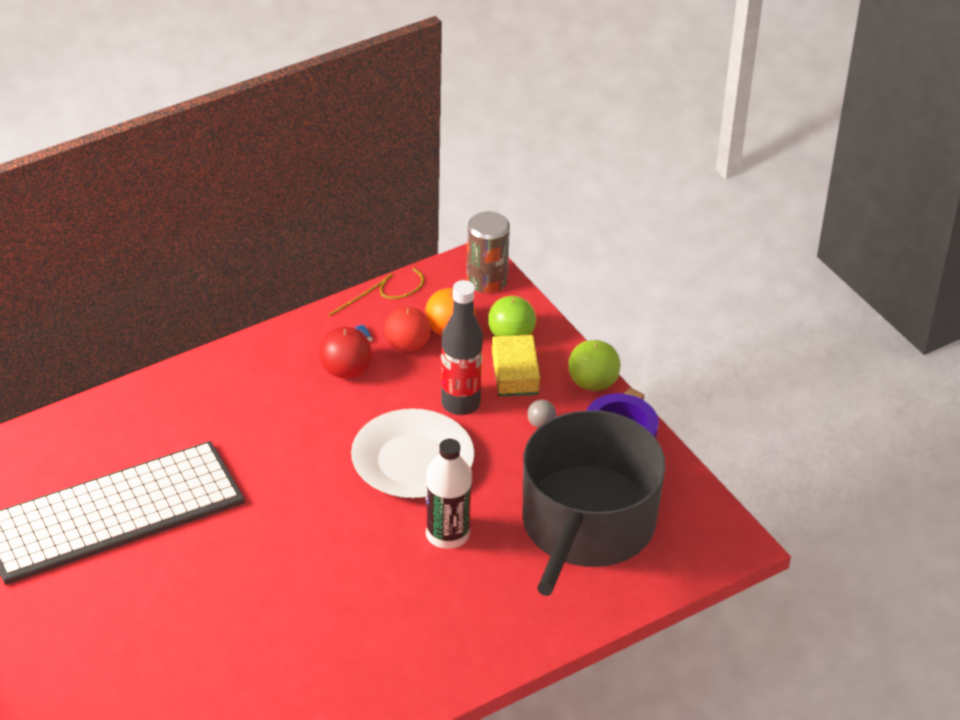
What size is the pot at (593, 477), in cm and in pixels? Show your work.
True size ≈ 23.0 cm
Opposite edges: (593, 410), (593, 566)
Size in pixels = 566 - 410 = 156 px
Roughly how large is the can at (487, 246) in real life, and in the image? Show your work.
True size ≈ 13.3 cm
Opposite edges: (486, 293), (489, 211)
Size in pixels = √((489 - 486)² + (293 - 211)²) = 82 px
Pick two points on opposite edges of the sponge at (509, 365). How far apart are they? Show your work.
True size ≈ 6.5 cm
Opposite edges: (494, 367), (537, 364)
Size in pixels = √((537 - 494)² + (367 - 364)²) = 43 px
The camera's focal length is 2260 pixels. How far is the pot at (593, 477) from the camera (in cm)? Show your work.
Distance = focal length · true size / size in pixels = 2260 · 23.0 / 156 = 333.2 cm
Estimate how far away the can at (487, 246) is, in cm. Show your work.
Distance = focal length · true size / size in pixels = 2260 · 13.3 / 82 = 366.6 cm
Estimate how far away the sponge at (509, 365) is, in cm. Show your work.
Distance = focal length · true size / size in pixels = 2260 · 6.5 / 43 = 341.6 cm
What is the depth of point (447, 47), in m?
5.289
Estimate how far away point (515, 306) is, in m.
3.465
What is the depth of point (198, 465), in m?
3.276
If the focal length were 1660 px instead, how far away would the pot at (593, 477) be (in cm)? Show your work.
Distance = focal length · true size / size in pixels = 1660 · 23.0 / 156 = 244.7 cm
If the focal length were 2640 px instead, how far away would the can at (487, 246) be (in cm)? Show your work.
Distance = focal length · true size / size in pixels = 2640 · 13.3 / 82 = 428.2 cm
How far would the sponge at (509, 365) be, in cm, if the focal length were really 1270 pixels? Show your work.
Distance = focal length · true size / size in pixels = 1270 · 6.5 / 43 = 192.0 cm
